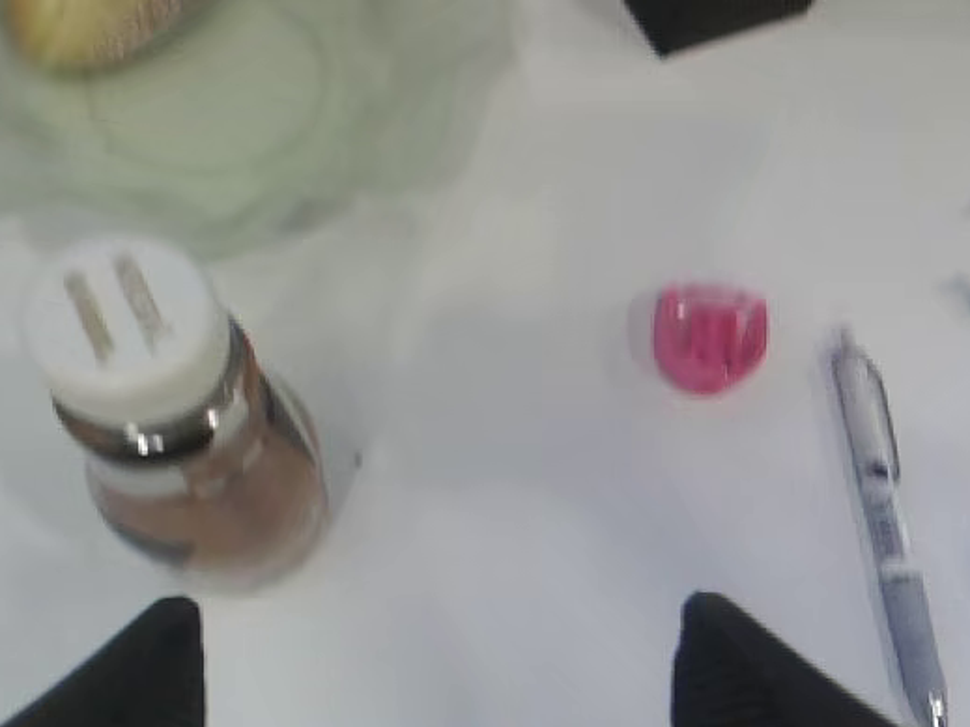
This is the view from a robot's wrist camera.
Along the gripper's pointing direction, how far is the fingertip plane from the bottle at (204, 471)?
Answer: Estimated 7 cm.
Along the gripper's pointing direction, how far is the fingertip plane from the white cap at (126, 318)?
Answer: Estimated 5 cm.
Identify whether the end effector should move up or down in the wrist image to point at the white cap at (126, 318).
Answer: Go up to aim at the white cap at (126, 318).
